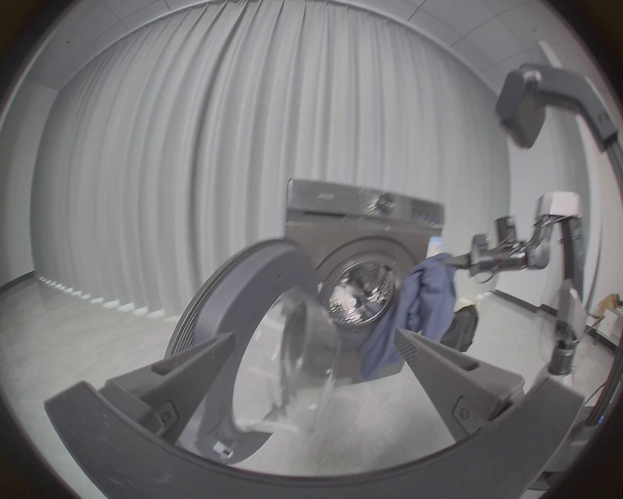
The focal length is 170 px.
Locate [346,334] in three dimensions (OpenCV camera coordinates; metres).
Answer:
(0.133, 0.318, 0.586)

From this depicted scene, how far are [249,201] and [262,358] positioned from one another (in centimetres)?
87.7

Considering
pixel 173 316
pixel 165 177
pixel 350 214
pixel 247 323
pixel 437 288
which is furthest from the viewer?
pixel 173 316

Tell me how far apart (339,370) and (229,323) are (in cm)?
66.7

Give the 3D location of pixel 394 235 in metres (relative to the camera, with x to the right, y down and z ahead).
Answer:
(0.276, -0.048, 0.523)

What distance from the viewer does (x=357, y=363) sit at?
615mm

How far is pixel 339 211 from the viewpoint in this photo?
0.47m

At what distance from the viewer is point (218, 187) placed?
861 millimetres

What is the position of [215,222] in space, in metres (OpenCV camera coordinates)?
(-0.557, -0.156, 0.902)

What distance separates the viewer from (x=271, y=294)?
23.1 cm

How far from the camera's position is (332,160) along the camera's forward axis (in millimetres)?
945

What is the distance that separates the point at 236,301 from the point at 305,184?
15.20 inches

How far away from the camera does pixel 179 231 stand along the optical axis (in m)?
0.85

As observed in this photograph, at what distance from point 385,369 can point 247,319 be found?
2.632 feet

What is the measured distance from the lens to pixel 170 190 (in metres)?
0.79

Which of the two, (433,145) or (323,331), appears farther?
(433,145)

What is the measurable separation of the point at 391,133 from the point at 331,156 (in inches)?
19.72

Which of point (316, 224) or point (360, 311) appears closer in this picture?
point (316, 224)

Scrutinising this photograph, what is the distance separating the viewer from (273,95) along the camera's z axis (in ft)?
2.59

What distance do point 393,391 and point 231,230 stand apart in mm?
1210

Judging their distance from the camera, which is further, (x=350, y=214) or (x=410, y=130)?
(x=410, y=130)

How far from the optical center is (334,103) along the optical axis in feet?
2.83

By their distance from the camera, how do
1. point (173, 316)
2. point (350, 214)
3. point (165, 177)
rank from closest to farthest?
1. point (350, 214)
2. point (165, 177)
3. point (173, 316)
